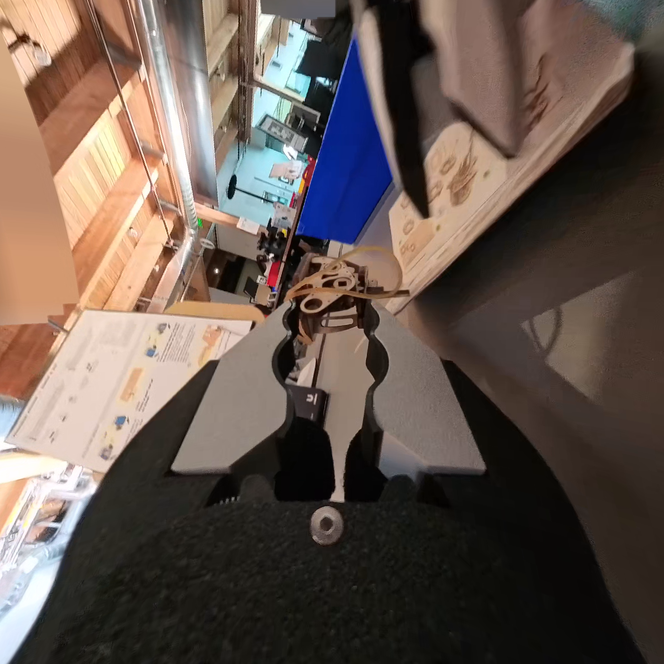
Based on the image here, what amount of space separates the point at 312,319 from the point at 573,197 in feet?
0.402

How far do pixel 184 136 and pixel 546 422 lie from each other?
605.6 centimetres

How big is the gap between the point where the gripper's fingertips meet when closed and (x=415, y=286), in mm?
87

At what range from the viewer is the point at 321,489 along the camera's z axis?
0.089 m

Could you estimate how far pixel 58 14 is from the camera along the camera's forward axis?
2.697 m

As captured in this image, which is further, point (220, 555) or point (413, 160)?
point (413, 160)

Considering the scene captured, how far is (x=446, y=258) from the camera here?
0.169 m

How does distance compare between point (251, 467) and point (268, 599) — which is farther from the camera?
point (251, 467)

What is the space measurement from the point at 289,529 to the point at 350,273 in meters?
0.109

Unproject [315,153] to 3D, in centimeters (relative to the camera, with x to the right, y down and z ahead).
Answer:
(-16.4, -175.3, 272.9)

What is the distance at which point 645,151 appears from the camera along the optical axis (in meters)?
0.095

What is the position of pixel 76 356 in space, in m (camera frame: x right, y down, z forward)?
(-0.521, 0.049, 0.569)

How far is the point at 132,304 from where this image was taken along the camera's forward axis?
4922 mm

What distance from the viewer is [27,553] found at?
360.5cm

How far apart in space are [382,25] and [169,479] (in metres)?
0.194

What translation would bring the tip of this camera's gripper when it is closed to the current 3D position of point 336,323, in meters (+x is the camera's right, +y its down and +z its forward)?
(0.003, 0.010, 0.001)

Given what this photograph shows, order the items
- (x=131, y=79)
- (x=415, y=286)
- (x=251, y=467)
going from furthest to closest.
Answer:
(x=131, y=79) > (x=415, y=286) > (x=251, y=467)

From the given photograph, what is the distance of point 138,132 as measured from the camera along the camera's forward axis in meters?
4.209

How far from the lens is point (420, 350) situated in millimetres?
99

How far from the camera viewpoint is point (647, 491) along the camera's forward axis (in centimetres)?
7.3

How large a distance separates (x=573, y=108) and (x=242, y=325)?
0.470m

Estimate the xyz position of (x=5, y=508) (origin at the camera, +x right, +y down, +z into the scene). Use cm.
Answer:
(-421.9, 228.5, 359.8)

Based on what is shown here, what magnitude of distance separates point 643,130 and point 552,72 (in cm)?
6.1

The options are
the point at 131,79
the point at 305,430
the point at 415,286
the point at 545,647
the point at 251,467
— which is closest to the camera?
the point at 545,647

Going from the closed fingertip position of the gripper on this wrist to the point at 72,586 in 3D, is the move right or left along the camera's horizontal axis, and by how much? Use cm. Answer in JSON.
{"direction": "left", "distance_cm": 4.3}

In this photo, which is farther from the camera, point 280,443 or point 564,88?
point 564,88

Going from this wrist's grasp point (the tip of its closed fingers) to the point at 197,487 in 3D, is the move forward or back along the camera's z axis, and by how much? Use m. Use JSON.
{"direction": "back", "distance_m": 0.094}
